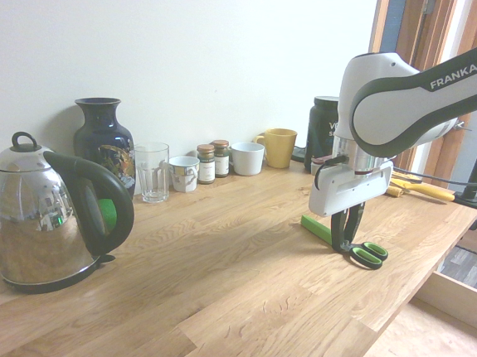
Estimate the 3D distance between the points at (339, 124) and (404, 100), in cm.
17.2
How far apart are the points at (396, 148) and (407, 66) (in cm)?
15.2
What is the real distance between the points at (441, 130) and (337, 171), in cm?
15.5
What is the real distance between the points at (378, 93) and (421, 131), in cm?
6.8
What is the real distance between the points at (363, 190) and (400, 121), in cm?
22.4
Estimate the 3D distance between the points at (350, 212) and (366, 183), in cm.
7.4
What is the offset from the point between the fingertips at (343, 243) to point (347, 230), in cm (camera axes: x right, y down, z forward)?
1.1, -2.6, 0.8
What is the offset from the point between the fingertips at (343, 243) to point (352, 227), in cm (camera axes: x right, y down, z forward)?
1.7, -3.3, -0.4
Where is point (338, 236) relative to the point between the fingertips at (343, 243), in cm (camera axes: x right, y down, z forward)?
-1.9, -1.9, -3.8
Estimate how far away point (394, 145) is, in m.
0.399
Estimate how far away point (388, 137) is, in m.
0.396
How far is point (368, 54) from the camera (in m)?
0.482
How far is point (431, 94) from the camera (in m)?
0.358
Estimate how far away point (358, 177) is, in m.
0.571
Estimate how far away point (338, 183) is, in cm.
53.8
